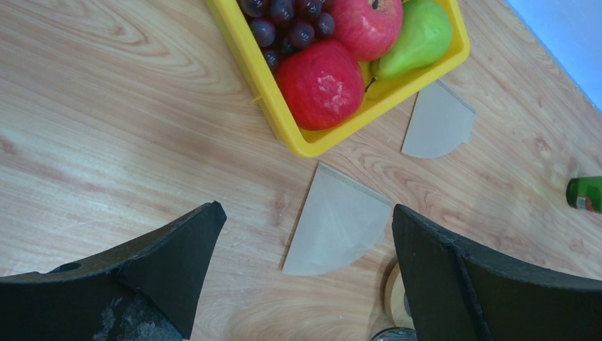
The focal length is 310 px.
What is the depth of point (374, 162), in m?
0.359
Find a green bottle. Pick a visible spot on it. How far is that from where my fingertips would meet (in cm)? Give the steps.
Where the fingertips would meet: pixel (303, 209), depth ≈ 14.9 cm
Green bottle: pixel (583, 188), depth ≈ 54.8 cm
Ahead = object depth - fingertip depth = 54.8 - 14.9 = 39.9 cm
Right of the fingertips ≈ 50.2 cm
Down from the fingertips ≈ 1.0 cm
Total distance = sqrt(ahead^2 + right^2 + down^2) = sqrt(39.9^2 + 50.2^2 + 1.0^2) = 64.1 cm
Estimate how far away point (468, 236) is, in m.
0.440
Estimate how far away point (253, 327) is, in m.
0.295
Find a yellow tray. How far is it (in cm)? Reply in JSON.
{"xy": [308, 143], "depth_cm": 24.8}
